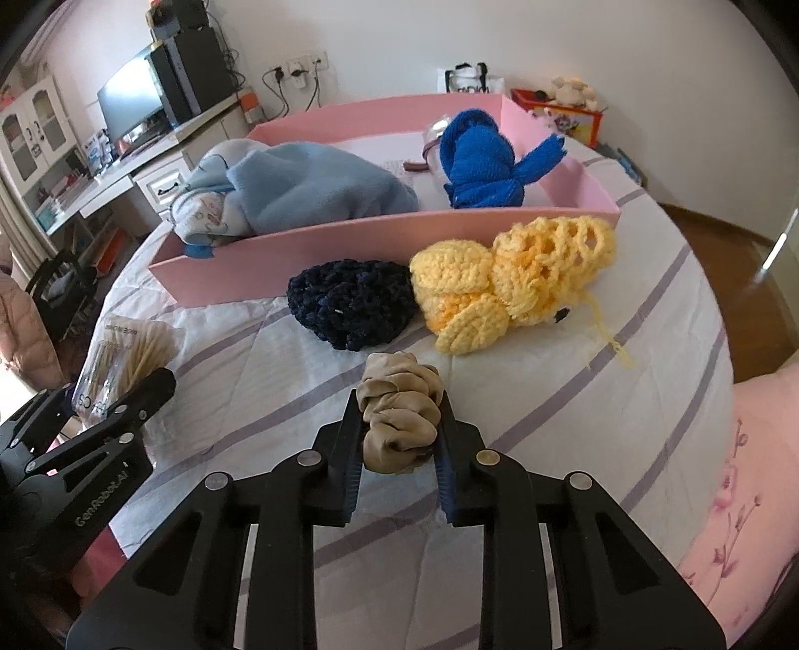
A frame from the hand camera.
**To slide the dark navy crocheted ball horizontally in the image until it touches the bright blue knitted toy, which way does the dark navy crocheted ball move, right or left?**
right

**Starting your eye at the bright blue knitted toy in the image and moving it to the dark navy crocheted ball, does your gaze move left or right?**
left

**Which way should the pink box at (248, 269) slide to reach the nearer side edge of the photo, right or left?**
left

